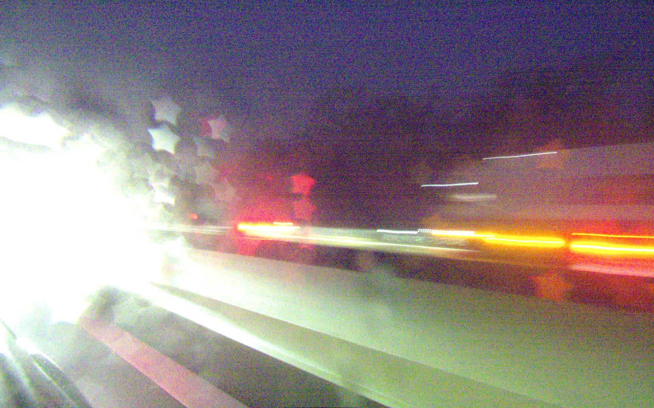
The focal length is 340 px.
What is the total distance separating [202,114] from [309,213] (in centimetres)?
4578

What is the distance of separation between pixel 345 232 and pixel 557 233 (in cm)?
2471

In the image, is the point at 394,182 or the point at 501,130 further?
the point at 394,182

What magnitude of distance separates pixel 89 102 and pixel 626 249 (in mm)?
14585

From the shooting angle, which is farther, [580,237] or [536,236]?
[536,236]

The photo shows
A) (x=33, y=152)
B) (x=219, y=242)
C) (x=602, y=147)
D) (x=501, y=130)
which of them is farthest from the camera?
(x=501, y=130)

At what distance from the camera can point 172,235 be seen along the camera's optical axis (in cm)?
1013

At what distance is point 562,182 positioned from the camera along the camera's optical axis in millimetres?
12336

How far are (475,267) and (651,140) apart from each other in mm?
6819

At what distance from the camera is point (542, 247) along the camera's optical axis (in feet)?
40.9

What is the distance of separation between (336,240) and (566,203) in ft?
44.3

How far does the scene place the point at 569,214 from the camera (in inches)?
481

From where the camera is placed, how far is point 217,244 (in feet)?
27.7

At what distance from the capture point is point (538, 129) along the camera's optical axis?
28.3 m

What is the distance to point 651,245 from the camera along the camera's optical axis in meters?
10.6

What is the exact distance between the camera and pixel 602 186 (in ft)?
37.5

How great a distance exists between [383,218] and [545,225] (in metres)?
30.3

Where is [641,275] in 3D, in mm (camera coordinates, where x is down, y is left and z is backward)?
(685, -3090, -3281)

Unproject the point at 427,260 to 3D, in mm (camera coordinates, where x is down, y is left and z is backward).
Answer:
(1964, -3684, -11807)

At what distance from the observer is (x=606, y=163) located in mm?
11395

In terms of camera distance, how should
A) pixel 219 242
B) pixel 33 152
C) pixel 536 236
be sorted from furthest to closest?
1. pixel 536 236
2. pixel 219 242
3. pixel 33 152

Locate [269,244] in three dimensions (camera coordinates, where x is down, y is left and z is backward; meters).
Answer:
(2.13, 2.74, -17.69)

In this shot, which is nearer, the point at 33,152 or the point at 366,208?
the point at 33,152
